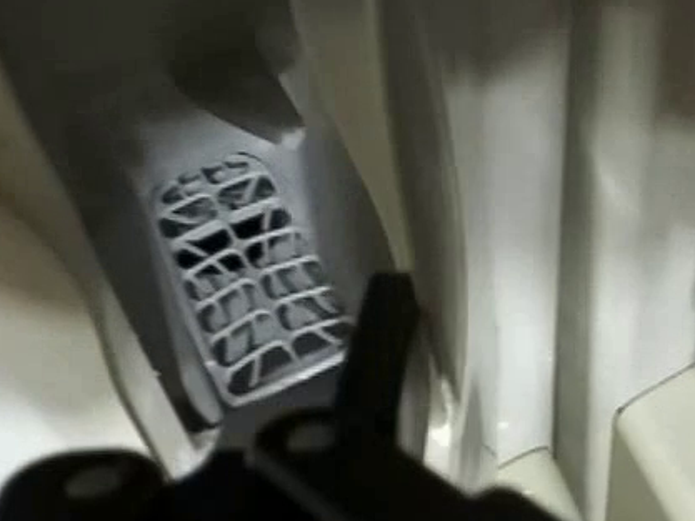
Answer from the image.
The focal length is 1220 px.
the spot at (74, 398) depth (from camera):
288 mm
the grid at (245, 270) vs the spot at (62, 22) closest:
The spot at (62, 22)
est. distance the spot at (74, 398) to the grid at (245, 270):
47 mm
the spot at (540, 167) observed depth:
322 mm
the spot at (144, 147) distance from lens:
240 mm
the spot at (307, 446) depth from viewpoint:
118 mm
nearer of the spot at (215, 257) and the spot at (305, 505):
The spot at (305, 505)
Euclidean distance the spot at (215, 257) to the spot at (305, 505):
167 mm
